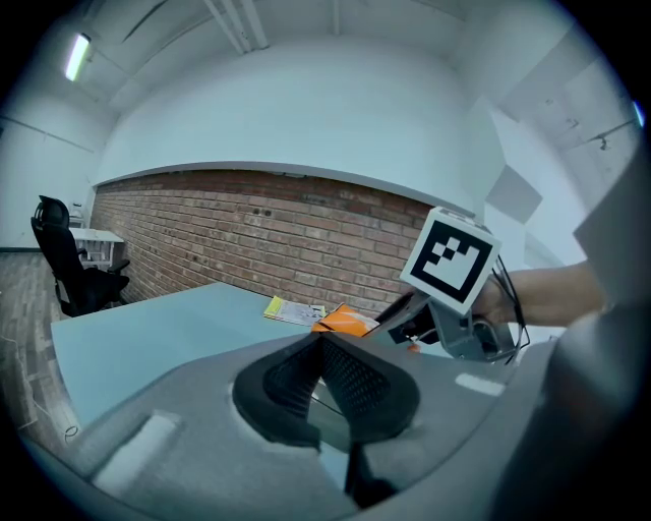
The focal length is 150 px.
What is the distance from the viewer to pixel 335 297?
76.7 cm

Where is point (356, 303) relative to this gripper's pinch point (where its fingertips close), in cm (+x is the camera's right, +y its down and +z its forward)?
(16.6, 18.0, 65.0)

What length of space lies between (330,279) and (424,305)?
650 millimetres

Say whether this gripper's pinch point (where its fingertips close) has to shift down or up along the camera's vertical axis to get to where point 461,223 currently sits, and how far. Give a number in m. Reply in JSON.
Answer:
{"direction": "up", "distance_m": 0.080}

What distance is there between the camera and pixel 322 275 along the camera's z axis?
770mm

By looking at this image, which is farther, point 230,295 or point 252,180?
point 252,180

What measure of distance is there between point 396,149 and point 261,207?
2.448 ft

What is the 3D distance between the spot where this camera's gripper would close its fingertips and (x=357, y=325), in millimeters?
124

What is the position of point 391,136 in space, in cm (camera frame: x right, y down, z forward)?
(33.6, -59.6, 60.2)

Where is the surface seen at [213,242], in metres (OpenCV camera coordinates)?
(-0.657, -0.094, 0.811)

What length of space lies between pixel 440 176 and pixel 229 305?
1133 mm

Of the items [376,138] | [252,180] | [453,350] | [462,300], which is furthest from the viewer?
[252,180]

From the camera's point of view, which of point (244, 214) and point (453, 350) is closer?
point (453, 350)

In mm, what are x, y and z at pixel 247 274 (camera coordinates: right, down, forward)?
(-412, 88, 797)

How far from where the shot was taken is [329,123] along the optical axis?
61.9cm

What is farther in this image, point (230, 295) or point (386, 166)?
point (230, 295)

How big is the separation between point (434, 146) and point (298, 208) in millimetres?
800

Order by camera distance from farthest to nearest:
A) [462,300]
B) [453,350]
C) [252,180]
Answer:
[252,180] > [453,350] > [462,300]

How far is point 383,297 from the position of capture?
2.462 feet

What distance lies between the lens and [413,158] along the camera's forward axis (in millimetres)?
598

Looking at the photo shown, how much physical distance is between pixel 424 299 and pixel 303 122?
35.56 inches

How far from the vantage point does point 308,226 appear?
77.2 cm

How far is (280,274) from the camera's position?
785 mm

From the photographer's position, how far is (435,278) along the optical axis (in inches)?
4.25

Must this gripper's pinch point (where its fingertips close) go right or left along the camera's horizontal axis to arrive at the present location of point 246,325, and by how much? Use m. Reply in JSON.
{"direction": "left", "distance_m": 0.266}

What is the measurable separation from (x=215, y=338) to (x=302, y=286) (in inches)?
18.76

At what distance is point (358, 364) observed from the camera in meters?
0.069
